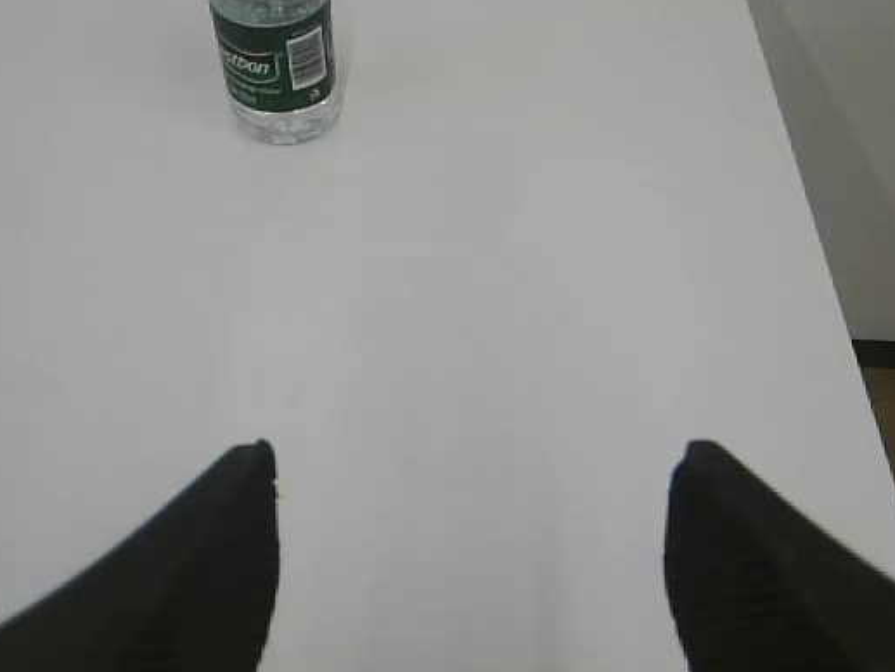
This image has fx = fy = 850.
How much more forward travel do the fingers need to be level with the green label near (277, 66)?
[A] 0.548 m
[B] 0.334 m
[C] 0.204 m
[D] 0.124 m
B
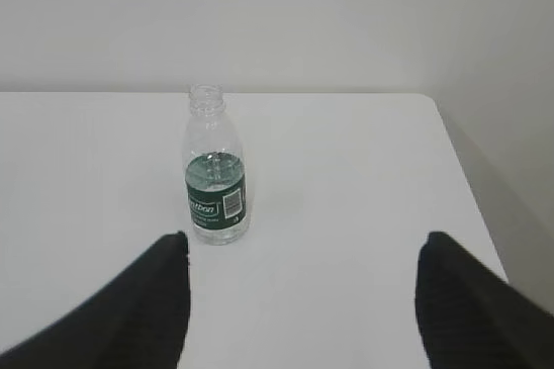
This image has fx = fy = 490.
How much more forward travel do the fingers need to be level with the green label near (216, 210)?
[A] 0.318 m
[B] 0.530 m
A
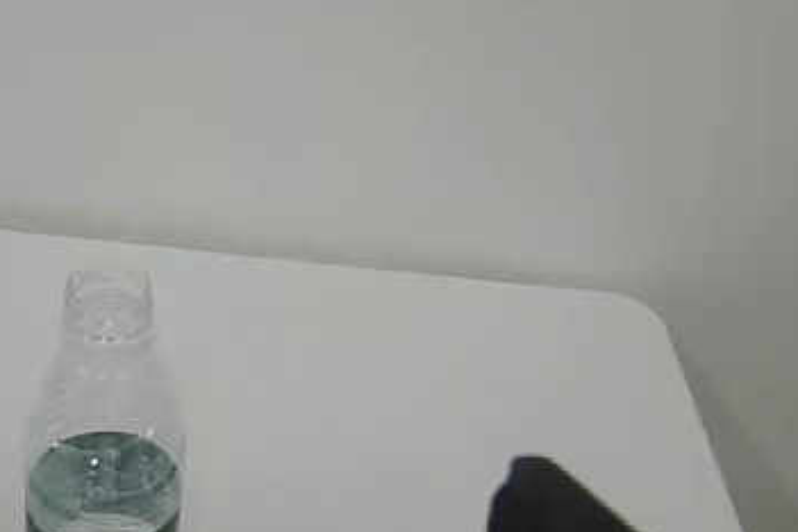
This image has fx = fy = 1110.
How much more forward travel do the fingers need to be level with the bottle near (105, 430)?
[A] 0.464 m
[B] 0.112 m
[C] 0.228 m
C
